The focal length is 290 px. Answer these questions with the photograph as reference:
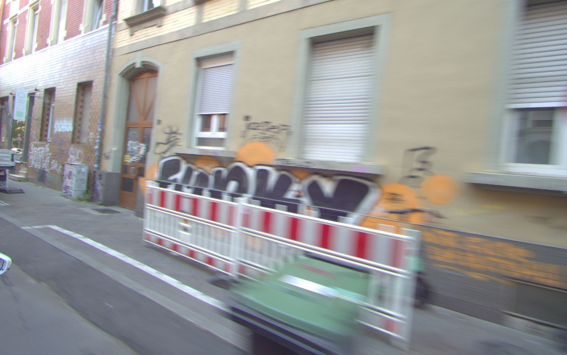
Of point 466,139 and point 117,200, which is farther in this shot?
point 117,200

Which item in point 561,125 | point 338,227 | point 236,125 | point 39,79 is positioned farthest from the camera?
point 39,79

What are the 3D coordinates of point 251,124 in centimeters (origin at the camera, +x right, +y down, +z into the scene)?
(-64, -112, 558)

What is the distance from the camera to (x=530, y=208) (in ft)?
11.0

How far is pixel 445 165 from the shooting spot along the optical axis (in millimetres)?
3853

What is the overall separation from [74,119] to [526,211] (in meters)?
12.3

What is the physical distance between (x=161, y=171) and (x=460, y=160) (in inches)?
251

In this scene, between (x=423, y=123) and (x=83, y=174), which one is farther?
(x=83, y=174)

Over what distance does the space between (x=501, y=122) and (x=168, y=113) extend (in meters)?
6.65

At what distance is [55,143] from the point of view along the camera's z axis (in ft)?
35.3

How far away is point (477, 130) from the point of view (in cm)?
368

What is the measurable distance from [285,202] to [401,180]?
6.13ft

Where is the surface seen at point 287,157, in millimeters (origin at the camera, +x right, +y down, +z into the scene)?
(56, -473, 5197)

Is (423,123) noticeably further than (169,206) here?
No

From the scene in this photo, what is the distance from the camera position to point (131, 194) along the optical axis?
8.38 meters

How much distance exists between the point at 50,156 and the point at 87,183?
3.20 metres

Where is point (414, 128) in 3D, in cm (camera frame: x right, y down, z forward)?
(181, -77, 408)

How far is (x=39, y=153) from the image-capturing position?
11.5 meters

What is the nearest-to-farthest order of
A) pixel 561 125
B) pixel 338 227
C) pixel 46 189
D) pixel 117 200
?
1. pixel 338 227
2. pixel 561 125
3. pixel 117 200
4. pixel 46 189

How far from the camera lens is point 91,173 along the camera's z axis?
30.1 feet

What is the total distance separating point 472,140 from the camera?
370 centimetres

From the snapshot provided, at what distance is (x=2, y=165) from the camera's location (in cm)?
762

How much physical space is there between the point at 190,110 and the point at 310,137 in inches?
124
